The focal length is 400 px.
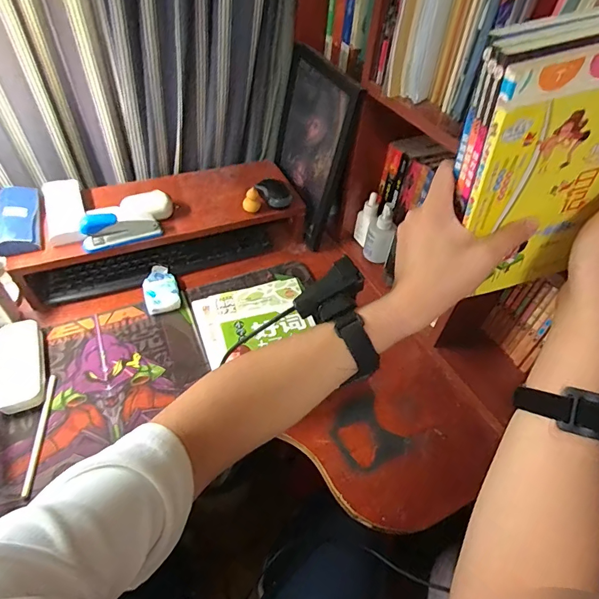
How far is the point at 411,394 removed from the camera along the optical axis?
646 mm

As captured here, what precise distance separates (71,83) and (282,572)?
2.930ft

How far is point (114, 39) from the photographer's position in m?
0.664

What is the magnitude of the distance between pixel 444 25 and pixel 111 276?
669mm

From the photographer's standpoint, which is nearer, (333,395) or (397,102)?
(397,102)

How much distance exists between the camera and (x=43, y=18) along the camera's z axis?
2.138ft

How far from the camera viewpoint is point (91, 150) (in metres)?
0.822

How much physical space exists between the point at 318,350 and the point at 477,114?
23.9 cm

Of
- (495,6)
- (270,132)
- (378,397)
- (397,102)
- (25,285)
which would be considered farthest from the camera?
(270,132)

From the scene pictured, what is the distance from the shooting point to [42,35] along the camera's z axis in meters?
0.671

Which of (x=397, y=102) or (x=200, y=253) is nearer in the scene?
(x=397, y=102)

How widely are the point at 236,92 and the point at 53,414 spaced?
654 millimetres

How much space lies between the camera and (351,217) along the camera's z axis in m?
0.836

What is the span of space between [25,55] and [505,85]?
73.8 cm

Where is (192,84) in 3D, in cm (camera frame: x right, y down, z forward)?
(-19.7, -39.6, 74.5)

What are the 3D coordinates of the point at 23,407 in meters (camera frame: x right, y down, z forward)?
(-0.397, 0.155, 0.582)

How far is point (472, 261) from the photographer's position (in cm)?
35.5

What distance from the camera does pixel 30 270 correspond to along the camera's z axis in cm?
67.1

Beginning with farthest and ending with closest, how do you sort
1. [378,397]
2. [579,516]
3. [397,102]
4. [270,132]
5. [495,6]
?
[270,132] → [378,397] → [397,102] → [495,6] → [579,516]

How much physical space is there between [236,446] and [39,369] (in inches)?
16.06

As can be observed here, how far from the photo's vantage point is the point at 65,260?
0.698 metres

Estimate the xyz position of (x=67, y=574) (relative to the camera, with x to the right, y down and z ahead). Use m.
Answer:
(-0.142, 0.169, 0.249)

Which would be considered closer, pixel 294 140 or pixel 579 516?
pixel 579 516
